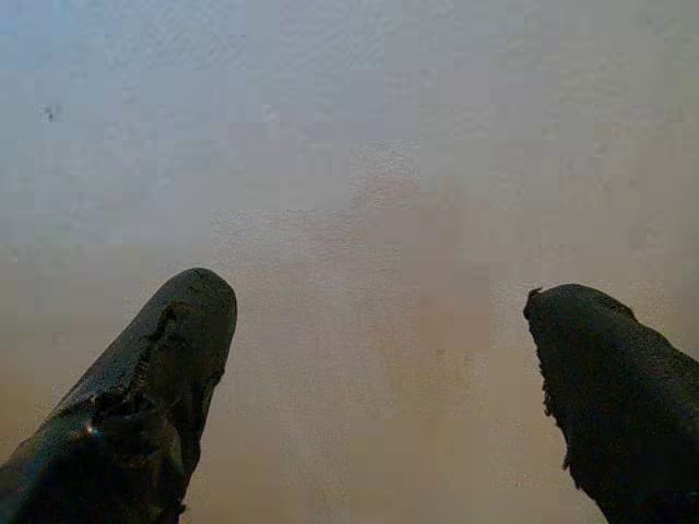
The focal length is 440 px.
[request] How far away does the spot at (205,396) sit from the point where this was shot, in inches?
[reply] 3.0 inches
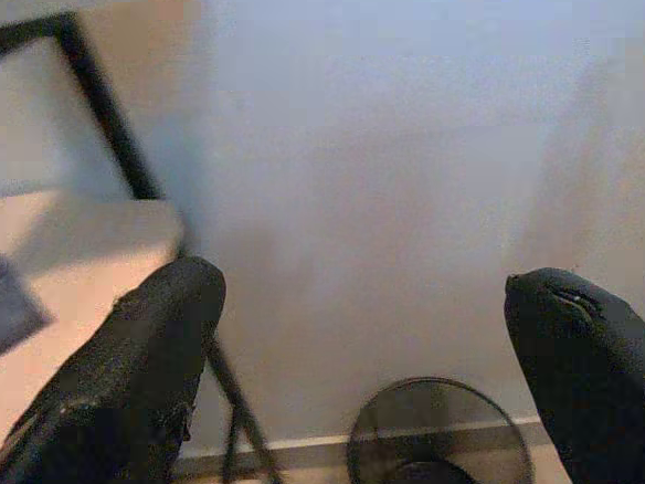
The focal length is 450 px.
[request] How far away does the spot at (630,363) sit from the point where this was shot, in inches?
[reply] 2.5 inches
